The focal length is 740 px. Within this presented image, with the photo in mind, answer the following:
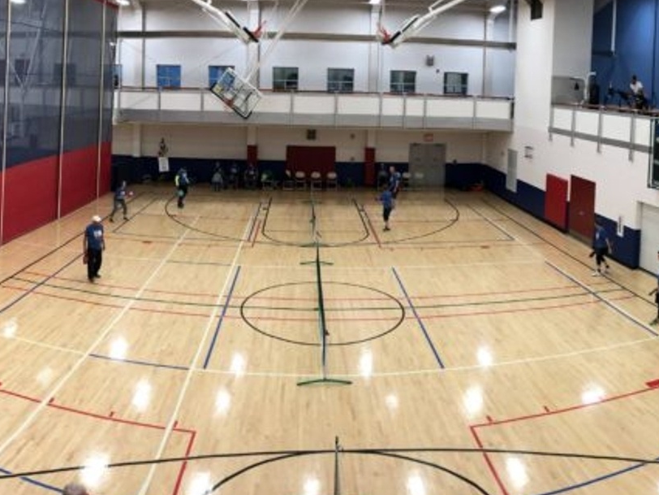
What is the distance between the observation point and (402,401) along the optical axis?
38.7ft

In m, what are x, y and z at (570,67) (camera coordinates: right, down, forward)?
(8.90, -6.62, 27.67)

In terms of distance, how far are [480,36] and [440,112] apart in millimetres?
7408

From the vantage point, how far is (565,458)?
996 centimetres

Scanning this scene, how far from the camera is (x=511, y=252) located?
23541 mm

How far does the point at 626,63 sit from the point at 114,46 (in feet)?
71.4

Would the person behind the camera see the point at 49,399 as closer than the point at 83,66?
Yes

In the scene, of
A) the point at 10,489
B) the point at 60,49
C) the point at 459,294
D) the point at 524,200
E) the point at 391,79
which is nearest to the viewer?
the point at 10,489

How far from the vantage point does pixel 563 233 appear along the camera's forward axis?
2681 cm

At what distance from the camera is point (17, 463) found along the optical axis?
30.8ft

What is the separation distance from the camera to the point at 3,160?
21714 mm

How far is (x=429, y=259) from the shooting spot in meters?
22.2

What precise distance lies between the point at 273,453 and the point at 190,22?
3078 cm

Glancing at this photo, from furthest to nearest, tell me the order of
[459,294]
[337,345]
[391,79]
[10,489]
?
[391,79]
[459,294]
[337,345]
[10,489]

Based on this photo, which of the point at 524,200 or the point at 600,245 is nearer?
the point at 600,245

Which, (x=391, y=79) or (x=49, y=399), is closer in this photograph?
(x=49, y=399)

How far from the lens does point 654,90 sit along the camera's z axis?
95.9 ft

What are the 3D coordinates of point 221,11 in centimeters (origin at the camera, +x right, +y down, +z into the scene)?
(-442, -967, 3041)

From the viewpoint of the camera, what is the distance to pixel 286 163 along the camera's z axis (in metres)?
38.0

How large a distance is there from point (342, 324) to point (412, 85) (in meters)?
24.7

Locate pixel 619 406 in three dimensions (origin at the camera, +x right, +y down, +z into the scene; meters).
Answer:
(4.54, 2.49, 11.82)

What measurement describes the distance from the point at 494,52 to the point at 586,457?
31775mm

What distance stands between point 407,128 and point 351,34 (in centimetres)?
696
